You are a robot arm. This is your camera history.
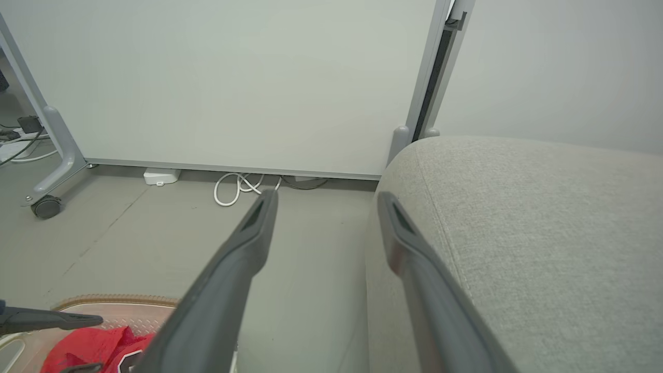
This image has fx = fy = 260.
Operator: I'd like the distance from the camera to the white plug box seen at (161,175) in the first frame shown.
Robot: 78.9 cm
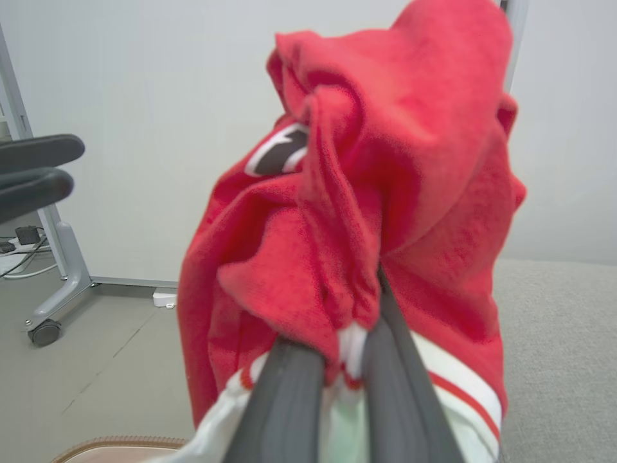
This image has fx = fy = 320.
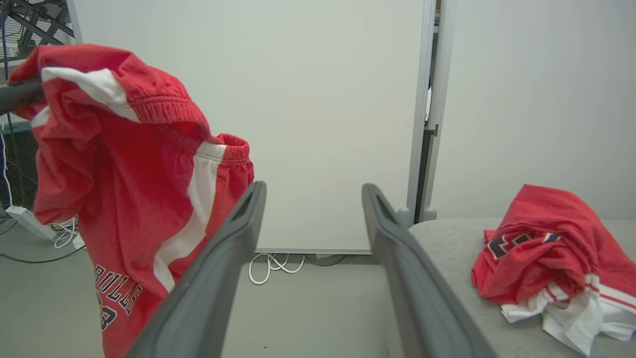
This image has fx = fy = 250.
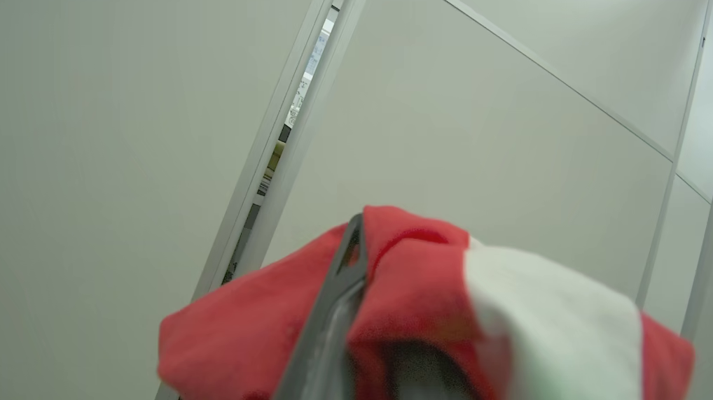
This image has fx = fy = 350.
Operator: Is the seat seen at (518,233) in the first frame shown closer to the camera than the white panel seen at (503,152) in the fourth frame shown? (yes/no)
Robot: yes
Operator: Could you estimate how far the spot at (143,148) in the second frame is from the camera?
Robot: 74.7 cm
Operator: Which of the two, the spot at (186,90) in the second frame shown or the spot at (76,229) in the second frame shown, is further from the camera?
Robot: the spot at (76,229) in the second frame shown
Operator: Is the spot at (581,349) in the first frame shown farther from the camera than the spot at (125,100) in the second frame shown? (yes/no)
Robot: no
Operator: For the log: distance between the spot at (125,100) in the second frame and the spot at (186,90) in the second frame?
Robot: 14.2 cm
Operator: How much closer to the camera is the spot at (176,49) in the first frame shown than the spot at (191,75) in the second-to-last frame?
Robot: 12.4 cm
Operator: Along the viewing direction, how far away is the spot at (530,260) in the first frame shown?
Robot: 19.6 cm
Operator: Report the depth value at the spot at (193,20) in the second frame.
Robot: 61.3 cm
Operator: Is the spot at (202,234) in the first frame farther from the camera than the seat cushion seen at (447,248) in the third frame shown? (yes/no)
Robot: yes
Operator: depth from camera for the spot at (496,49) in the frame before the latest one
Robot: 59.9 cm
